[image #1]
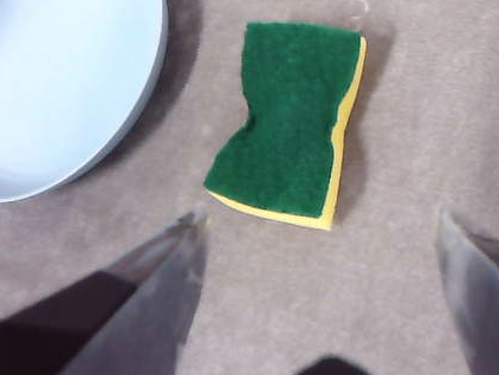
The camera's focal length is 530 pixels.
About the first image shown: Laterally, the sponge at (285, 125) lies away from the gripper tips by 2 centimetres to the left.
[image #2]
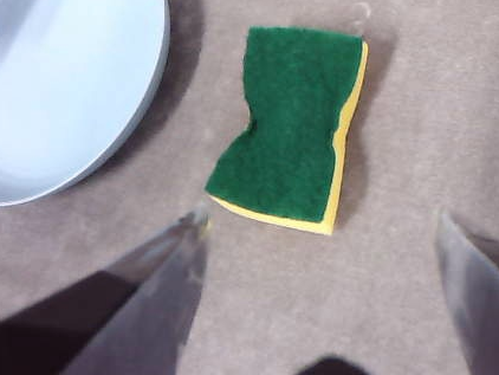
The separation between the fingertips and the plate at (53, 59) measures 31 centimetres.
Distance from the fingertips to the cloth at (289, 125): 15 centimetres.
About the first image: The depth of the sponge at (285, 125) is 28 centimetres.
